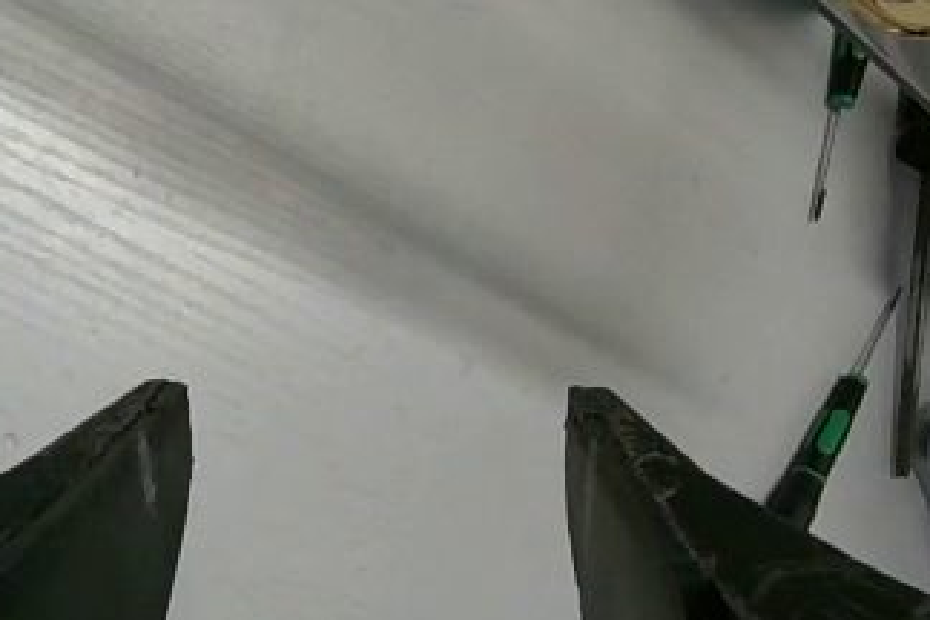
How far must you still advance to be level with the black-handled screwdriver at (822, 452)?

Close to 6 in.

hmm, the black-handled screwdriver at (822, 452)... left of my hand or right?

For the black-handled screwdriver at (822, 452), it's right.

